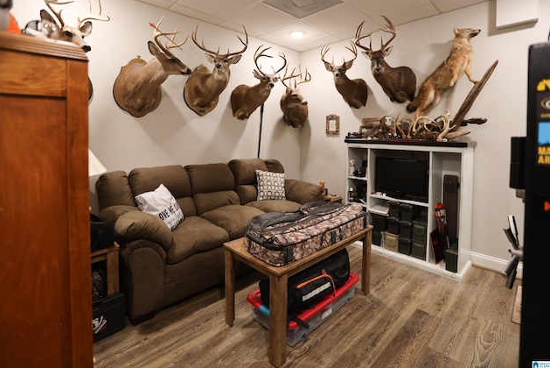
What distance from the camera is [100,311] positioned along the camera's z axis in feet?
6.72

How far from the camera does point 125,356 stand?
1.93 m

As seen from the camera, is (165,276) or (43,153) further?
(165,276)

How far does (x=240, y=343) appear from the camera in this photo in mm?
2071

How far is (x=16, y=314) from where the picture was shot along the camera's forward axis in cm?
77

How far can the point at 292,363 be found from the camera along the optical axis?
1.89 m

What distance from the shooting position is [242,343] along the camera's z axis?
6.77ft

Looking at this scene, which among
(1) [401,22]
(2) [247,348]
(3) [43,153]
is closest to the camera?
(3) [43,153]

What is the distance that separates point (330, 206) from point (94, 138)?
239 cm

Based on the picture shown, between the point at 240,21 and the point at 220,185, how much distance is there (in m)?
2.03

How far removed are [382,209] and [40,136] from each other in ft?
11.5

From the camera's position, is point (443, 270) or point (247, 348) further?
point (443, 270)

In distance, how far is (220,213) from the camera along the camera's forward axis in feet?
10.2

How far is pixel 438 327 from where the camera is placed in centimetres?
226

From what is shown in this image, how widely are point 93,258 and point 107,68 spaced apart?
76.3 inches

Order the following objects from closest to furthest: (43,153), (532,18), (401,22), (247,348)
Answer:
(43,153)
(247,348)
(532,18)
(401,22)

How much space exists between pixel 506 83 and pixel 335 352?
300cm

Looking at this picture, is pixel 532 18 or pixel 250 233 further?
pixel 532 18

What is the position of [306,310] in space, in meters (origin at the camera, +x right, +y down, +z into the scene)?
(0.22, 0.89, 2.09)

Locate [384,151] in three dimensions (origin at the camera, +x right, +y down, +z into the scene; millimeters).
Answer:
(1386, -416, 3754)

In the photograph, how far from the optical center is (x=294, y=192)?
13.2 feet

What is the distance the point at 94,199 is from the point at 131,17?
191 centimetres

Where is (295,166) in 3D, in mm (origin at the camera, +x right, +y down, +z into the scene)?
(342, -291, 5042)
